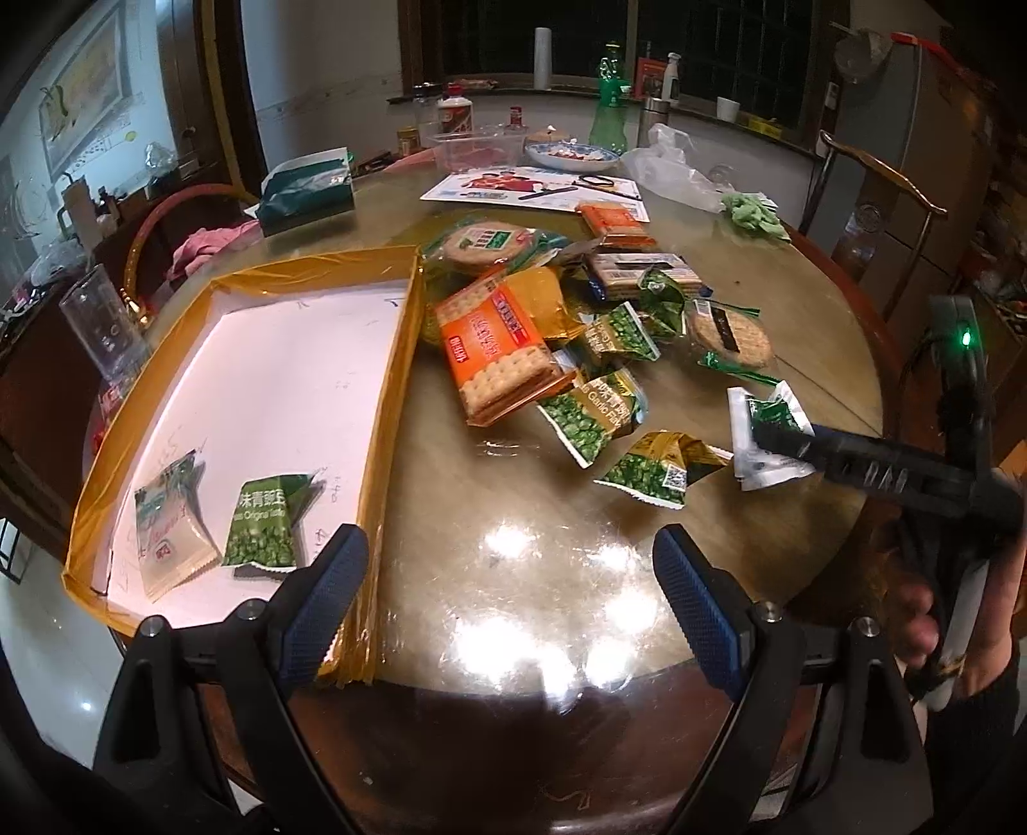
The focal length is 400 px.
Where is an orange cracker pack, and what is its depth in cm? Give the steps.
Position in the image: (500, 360)
Edges: (451, 368), (535, 327)
Size in pixels = √((535 - 451)² + (368 - 327)²) = 93 px
True size ≈ 5.8 cm
Distance from the camera = focal length × true size / size in pixels = 400 × 5.8 / 93 = 24.9 cm
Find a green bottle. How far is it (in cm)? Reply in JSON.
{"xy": [608, 128], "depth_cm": 69.9}
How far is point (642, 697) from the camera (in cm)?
16.3
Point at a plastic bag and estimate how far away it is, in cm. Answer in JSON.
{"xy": [658, 166], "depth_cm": 50.7}
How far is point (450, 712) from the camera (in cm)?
16.0
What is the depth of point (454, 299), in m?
0.278
